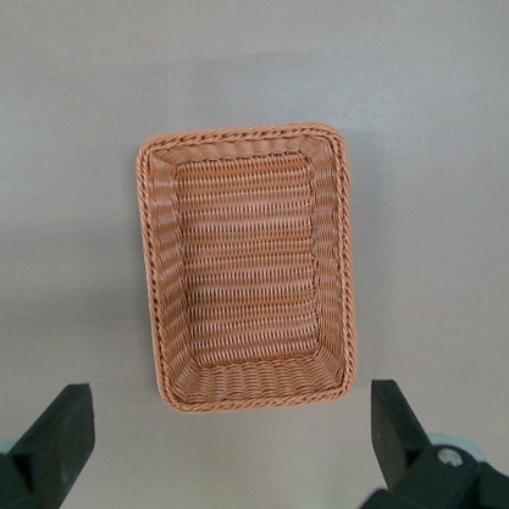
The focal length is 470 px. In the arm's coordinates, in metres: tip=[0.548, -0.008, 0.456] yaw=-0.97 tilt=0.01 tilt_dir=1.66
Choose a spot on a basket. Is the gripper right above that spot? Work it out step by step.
Basket: pixel (243, 206)
Where the gripper would land: (254, 226)
Gap right in the picture ≈ -0.013 m
Gap up in the picture ≈ 0.025 m
Picture right, in the arm's axes = (cos(yaw), sin(yaw)) = (cos(-0.97), sin(-0.97)) = (0.565, -0.825)
Picture up, in the arm's axes = (-sin(yaw), cos(yaw)) = (0.825, 0.565)
Move = gap right × picture right + gap up × picture up = -0.013 × (0.565, -0.825) + 0.025 × (0.825, 0.565) = (0.013, 0.025) m
Goal = tip + move = (0.548, -0.008) + (0.013, 0.025) = (0.561, 0.017) m
Length of the move = √(0.013² + 0.025²) = 0.028 m
Lined up (within 0.02 m)? 0.028 ≥ 0.02, so no
